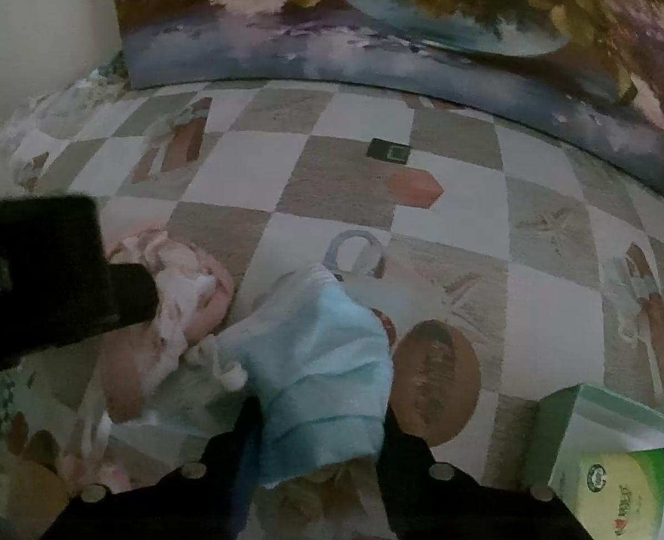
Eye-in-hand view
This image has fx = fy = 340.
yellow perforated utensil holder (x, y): Not visible.
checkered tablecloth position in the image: 340,186
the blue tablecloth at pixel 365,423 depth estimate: Blue tablecloth not found.
